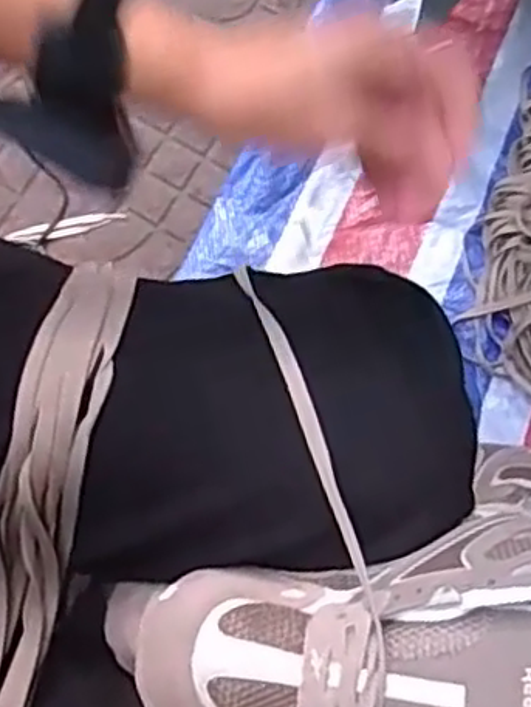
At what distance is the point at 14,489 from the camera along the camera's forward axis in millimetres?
449

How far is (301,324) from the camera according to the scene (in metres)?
0.491

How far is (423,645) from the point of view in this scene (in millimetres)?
435

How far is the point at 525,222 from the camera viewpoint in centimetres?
78.7

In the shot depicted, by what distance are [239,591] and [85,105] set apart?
0.247 metres

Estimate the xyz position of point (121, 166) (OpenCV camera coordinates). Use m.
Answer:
(-0.064, -0.085, 0.404)

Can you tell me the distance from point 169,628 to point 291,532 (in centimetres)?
7.4

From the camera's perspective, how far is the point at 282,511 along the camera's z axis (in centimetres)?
44.9

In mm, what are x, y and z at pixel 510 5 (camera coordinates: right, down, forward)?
(247, -351, 883)

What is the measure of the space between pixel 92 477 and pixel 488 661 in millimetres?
202

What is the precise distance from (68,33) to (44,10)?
13mm

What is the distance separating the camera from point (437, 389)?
0.465 meters

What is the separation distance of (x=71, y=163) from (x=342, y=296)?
16.6 cm

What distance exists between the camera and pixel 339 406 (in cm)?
47.5

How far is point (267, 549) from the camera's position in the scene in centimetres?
46.8

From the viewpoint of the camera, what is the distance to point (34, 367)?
434 mm

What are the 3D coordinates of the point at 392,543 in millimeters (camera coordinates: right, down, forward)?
(65, 95, 469)
